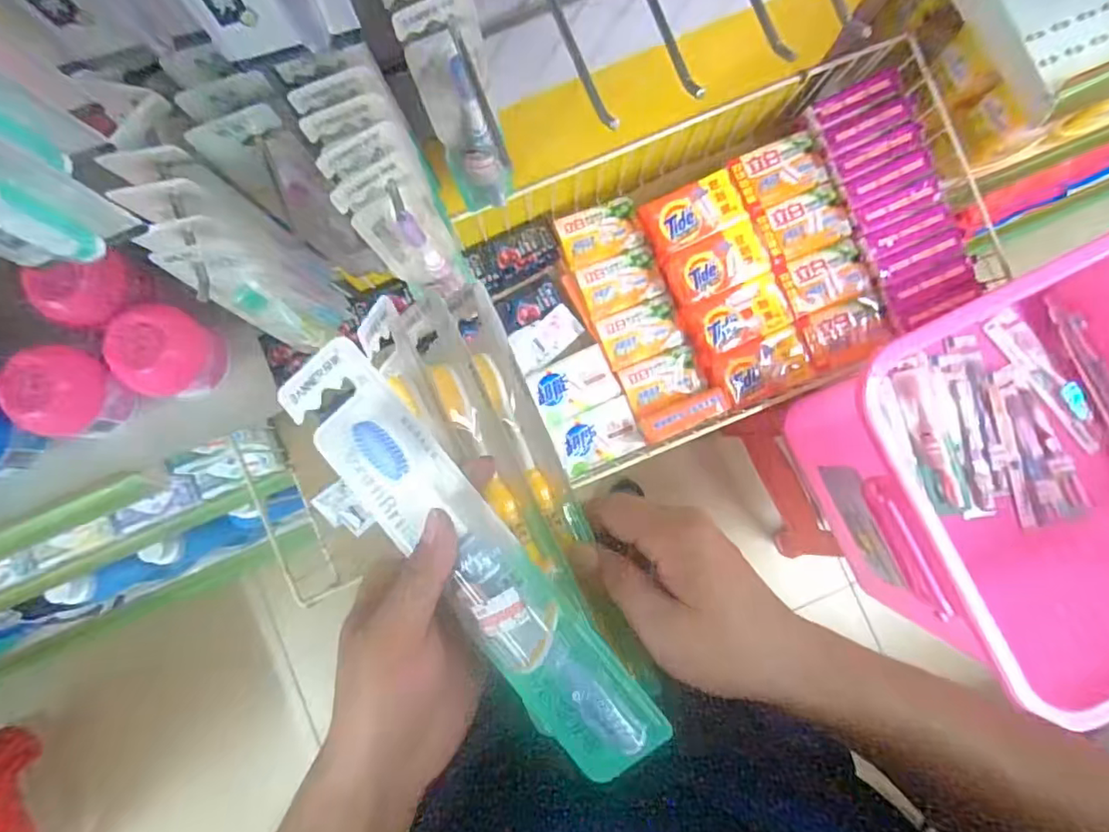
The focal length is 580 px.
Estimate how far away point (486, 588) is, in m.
0.253
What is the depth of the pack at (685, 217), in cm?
69.0
